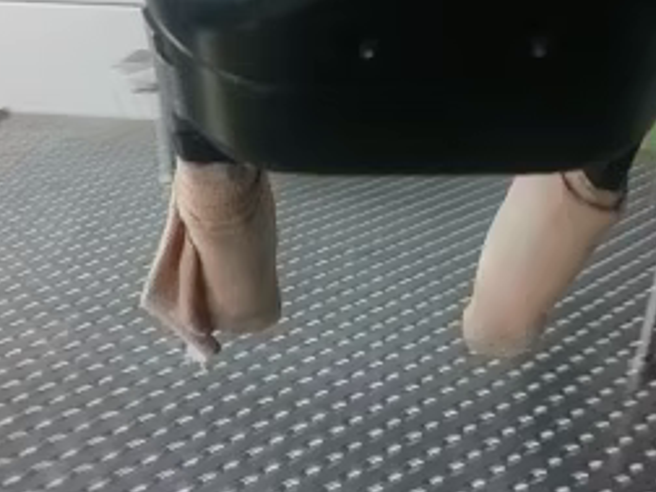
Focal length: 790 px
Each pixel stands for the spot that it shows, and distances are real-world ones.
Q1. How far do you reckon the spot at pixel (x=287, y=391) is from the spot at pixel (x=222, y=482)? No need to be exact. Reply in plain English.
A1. The spot at pixel (x=287, y=391) and the spot at pixel (x=222, y=482) sit about 74 mm from each other.

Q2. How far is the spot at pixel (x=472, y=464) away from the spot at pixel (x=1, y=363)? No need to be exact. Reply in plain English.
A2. The vector from the spot at pixel (x=472, y=464) to the spot at pixel (x=1, y=363) has a length of 270 mm.

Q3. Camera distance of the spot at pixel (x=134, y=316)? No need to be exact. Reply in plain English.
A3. In this image, the depth of the spot at pixel (x=134, y=316) is roughly 499 mm.

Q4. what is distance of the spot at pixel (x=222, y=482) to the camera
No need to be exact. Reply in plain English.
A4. In camera coordinates, the spot at pixel (x=222, y=482) has a depth of 376 mm.

